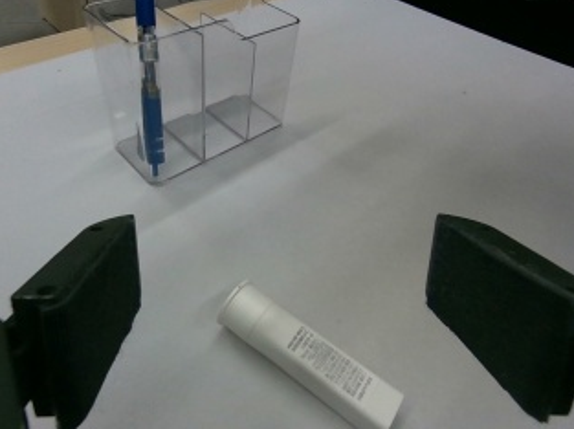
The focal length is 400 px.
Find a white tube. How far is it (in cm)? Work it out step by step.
Pixel: (309, 365)
Opposite edges: (296, 380), (324, 340)
Size in the image = sqrt((324 - 296)^2 + (380 - 340)^2) = 49 px
True size ≈ 2.2 cm
Distance = focal length * true size / size in the image = 400 * 2.2 / 49 = 18.0 cm
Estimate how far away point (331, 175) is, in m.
0.295
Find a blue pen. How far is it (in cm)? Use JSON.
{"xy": [149, 90], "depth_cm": 22.1}
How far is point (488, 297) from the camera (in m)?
0.080
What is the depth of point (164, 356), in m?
0.194
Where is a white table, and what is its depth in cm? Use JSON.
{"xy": [453, 127], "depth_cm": 35.1}
